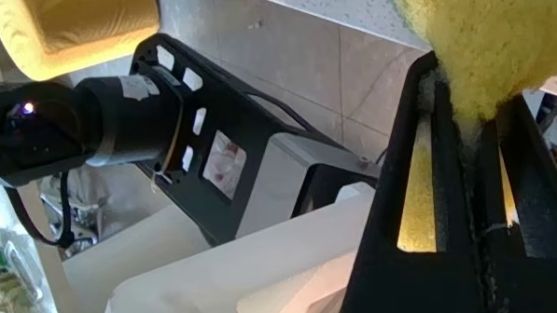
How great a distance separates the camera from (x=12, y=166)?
0.535 meters

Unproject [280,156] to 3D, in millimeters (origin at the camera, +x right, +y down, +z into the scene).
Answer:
(4, 1, 542)

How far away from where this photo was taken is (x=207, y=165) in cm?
62.0

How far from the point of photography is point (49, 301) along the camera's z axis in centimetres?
151.0

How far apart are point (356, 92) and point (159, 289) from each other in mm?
1392

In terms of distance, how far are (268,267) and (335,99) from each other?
141.1cm

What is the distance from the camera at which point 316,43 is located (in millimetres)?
1733

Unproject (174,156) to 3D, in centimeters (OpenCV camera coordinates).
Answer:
(-10.1, -0.1, 64.0)

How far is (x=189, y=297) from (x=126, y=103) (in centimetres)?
30.3

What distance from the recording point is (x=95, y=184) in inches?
149.31

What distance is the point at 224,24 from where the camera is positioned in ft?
6.748

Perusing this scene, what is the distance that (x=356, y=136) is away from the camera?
1743 mm

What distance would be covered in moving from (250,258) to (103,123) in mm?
264

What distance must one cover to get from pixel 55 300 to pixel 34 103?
1.056 meters

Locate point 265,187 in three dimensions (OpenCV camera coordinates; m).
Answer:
(-0.009, 0.028, 0.559)

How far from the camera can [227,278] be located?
1.172 ft

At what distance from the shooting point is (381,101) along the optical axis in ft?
5.308
